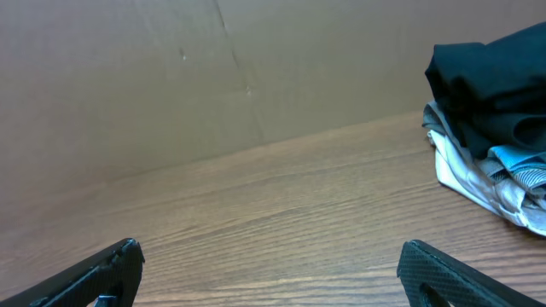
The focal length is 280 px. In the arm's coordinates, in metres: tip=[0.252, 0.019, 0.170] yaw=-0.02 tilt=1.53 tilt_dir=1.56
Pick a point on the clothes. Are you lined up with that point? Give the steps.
Clothes: pixel (490, 119)
Spot straight below the gripper: below the image
Gap right in the image ≈ 0.194 m
Gap up in the image ≈ 0.176 m
Image right, in the arm's axes = (cos(yaw), sin(yaw)) = (cos(-0.02), sin(-0.02)) = (1.000, -0.020)
Image up, in the arm's axes = (-sin(yaw), cos(yaw)) = (0.020, 1.000)
Move = gap right × image right + gap up × image up = 0.194 × (1.000, -0.020) + 0.176 × (0.020, 1.000) = (0.198, 0.172) m
Target = tip + move = (0.252, 0.019) + (0.198, 0.172) = (0.450, 0.191) m
Distance to move = √(0.198² + 0.172²) = 0.262 m
Lined up (within 0.02 m)? 0.262 ≥ 0.02, so no
